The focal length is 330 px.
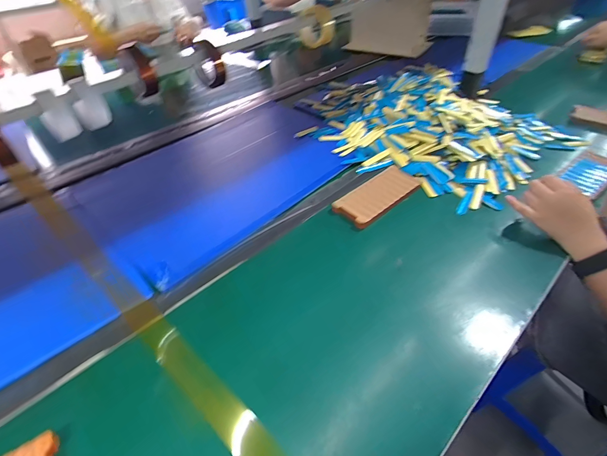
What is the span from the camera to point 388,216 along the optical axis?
586 mm

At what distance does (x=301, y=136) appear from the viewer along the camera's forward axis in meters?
0.826

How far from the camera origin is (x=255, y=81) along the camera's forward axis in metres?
1.347

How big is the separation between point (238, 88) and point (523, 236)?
1199 millimetres

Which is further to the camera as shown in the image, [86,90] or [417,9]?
[417,9]

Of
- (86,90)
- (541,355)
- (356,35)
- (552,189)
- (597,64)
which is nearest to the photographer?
(552,189)

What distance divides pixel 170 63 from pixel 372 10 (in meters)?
0.988

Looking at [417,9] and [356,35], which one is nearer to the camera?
[417,9]

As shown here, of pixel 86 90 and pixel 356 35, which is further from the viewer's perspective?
pixel 356 35

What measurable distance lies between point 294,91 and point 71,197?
66.6 centimetres

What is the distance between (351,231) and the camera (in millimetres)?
568

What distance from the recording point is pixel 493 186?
616mm

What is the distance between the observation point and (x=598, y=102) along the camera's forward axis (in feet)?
3.425

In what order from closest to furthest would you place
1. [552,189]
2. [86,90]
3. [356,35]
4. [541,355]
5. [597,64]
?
[552,189] → [86,90] → [541,355] → [597,64] → [356,35]

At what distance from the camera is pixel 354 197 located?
0.605 meters

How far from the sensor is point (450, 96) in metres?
0.743

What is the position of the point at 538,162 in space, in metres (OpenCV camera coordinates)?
(0.489, -0.136, 0.676)

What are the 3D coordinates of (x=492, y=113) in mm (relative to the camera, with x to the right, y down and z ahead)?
(451, -274, 775)

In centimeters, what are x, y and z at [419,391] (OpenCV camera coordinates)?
(19.7, 27.6, 54.9)

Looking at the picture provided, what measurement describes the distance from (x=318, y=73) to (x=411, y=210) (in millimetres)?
784

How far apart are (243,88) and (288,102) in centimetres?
48.2

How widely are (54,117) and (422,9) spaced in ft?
3.636

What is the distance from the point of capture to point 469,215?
1.941 feet
